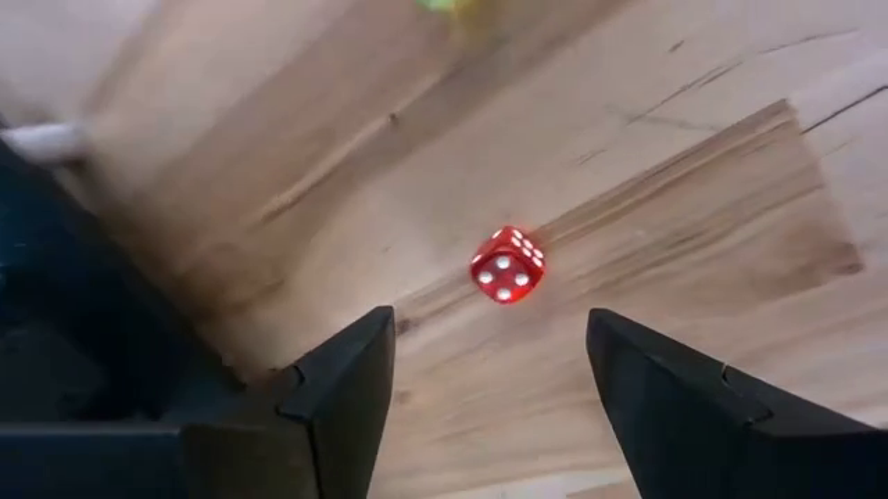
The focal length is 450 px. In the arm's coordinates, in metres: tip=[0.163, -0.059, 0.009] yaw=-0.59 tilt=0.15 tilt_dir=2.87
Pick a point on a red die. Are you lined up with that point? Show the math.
Red die: at (507, 269)
Spot straight below the gripper: (493, 292)
Error right in the picture ≈ 0.004 m
Error up in the picture ≈ 0.014 m
Picture right, in the arm's axes = (cos(yaw), sin(yaw)) = (cos(-0.59), sin(-0.59)) = (0.831, -0.556)
Picture up, in the arm's axes = (-sin(yaw), cos(yaw)) = (0.556, 0.831)
Move = error right * picture right + error up * picture up = 0.004 * (0.831, -0.556) + 0.014 * (0.556, 0.831) = (0.011, 0.009) m
Goal = tip + move = (0.163, -0.059) + (0.011, 0.009) = (0.174, -0.050) m
Distance to move = sqrt(0.011^2 + 0.009^2) = 0.014 m
Lined up (within 0.02 m)? 0.014 < 0.02, so yes
